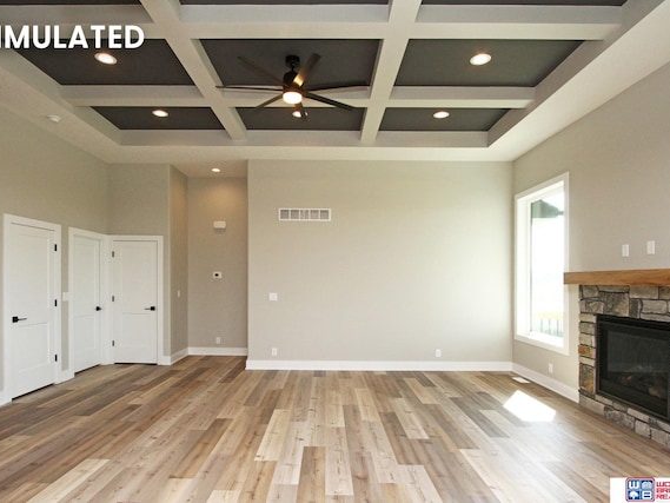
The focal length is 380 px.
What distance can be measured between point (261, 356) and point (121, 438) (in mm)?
2557

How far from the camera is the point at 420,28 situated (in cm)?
300

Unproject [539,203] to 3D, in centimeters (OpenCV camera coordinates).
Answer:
(284, -67, 538)

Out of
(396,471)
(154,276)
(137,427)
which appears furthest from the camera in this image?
(154,276)

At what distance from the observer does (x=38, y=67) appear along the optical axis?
12.1 feet

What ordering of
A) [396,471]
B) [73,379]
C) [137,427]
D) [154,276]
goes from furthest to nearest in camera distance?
[154,276]
[73,379]
[137,427]
[396,471]

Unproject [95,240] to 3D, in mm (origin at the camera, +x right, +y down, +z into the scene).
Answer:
(-3630, -160, 5788)

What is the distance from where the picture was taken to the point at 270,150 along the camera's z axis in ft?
17.8

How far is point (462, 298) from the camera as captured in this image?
5825mm

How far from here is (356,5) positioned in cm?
293

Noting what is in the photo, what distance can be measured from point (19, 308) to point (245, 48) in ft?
12.4

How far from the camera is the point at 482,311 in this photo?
5821 mm

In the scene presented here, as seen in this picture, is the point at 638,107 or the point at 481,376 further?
the point at 481,376

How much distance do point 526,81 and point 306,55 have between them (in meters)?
2.29

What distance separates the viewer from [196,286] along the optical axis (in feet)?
22.5

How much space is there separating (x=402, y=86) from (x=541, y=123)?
171 cm

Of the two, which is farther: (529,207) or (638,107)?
(529,207)

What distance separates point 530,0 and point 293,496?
3.88 m

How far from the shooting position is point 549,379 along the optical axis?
482 centimetres

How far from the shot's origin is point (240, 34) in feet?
10.0

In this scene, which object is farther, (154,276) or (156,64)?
(154,276)

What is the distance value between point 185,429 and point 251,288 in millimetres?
2504

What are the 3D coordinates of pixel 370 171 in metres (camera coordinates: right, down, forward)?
(0.54, -1.22, 5.89)
